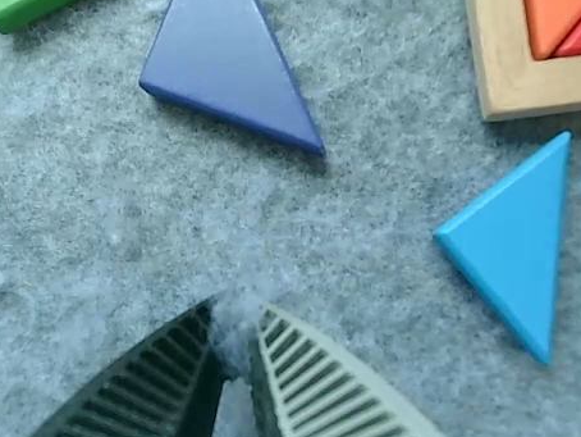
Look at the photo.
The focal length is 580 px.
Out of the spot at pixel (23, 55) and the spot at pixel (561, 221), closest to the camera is the spot at pixel (561, 221).
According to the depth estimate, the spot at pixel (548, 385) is 12.5 cm from the camera.
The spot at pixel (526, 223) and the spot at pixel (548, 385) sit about 3.5 cm from each other.
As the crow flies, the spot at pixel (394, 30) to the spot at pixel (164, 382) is 9.3 cm.
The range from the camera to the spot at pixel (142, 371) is 10.1 cm.
